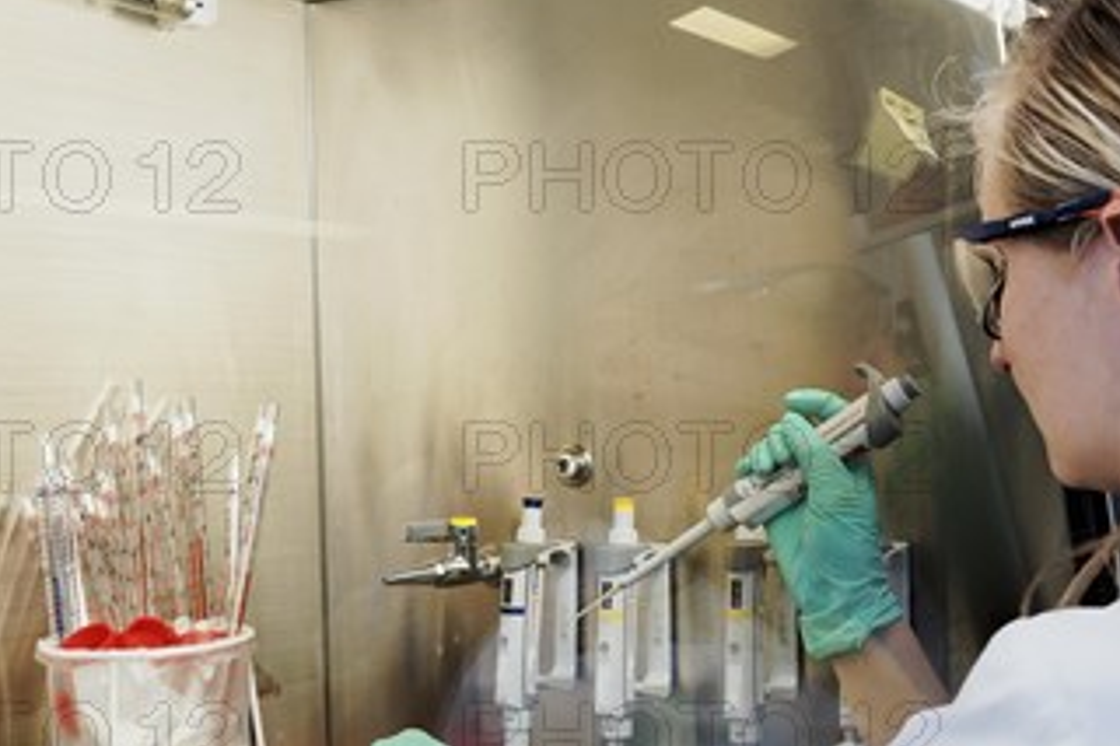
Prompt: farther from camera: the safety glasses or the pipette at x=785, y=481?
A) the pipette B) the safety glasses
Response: A)

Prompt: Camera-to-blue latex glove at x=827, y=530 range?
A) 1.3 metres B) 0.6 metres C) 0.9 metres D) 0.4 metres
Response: A)

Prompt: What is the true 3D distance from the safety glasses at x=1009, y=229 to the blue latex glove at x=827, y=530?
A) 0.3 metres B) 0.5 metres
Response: A)

